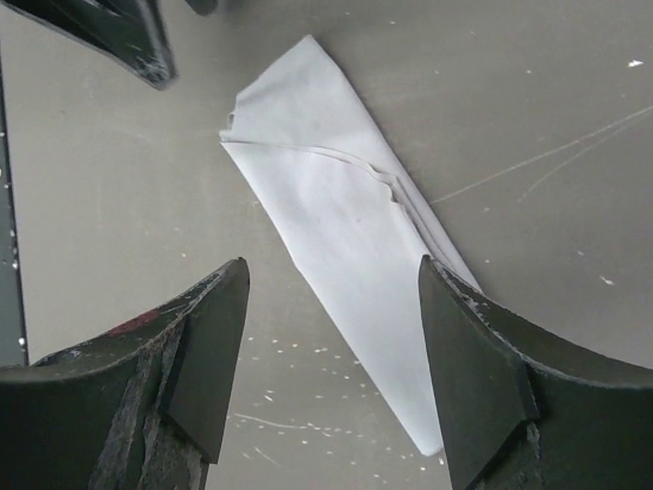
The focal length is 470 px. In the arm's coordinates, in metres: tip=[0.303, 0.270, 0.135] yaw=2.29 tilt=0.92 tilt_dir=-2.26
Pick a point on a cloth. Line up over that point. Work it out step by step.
Cloth: at (357, 225)
Spot straight below the gripper: (377, 250)
Offset right in the picture ≈ -0.012 m
Offset up in the picture ≈ 0.014 m
Picture right, in the arm's axes = (cos(yaw), sin(yaw)) = (cos(2.29), sin(2.29)) = (-0.659, 0.752)
Picture up, in the arm's axes = (-sin(yaw), cos(yaw)) = (-0.752, -0.659)
Move = offset right × picture right + offset up × picture up = -0.012 × (-0.659, 0.752) + 0.014 × (-0.752, -0.659) = (-0.003, -0.018) m
Goal = tip + move = (0.303, 0.270) + (-0.003, -0.018) = (0.300, 0.252) m
Length of the move = √((-0.003)² + (-0.018)²) = 0.018 m
Already lined up (within 0.02 m)? 0.018 < 0.02, so yes
